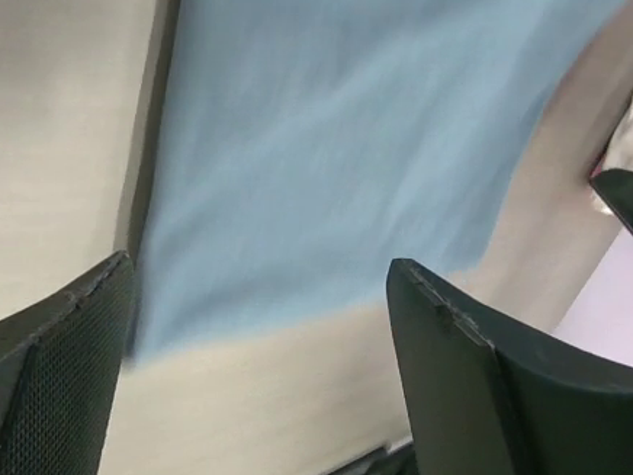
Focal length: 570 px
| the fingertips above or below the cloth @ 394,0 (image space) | below |
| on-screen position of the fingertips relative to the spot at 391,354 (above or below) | above |
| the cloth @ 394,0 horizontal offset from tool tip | 54mm to the right |
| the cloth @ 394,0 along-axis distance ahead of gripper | 135mm |
